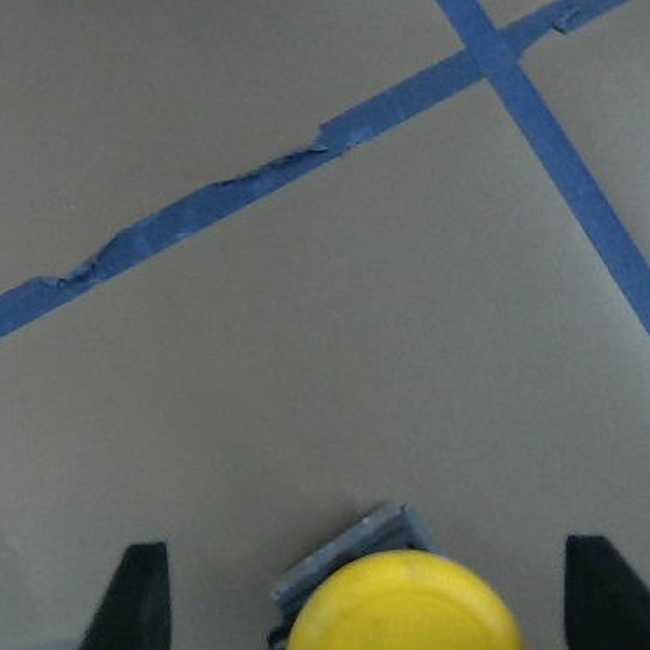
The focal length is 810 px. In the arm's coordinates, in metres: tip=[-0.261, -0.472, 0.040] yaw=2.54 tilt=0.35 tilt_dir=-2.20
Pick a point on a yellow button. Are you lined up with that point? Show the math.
Yellow button: at (402, 624)
Where the gripper would land: (363, 571)
Offset right in the picture: about 0.004 m
Offset up in the picture: about -0.004 m
Picture right, in the arm's axes = (cos(yaw), sin(yaw)) = (cos(2.54), sin(2.54)) = (-0.824, 0.566)
Picture up, in the arm's axes = (-sin(yaw), cos(yaw)) = (-0.566, -0.824)
Move = offset right * picture right + offset up * picture up = 0.004 * (-0.824, 0.566) + (-0.004) * (-0.566, -0.824) = (-0.001, 0.006) m
Target = tip + move = (-0.261, -0.472) + (-0.001, 0.006) = (-0.262, -0.466) m
Distance to move = sqrt((-0.001)^2 + 0.006^2) = 0.006 m
Lined up (within 0.02 m)? 0.006 < 0.02, so yes
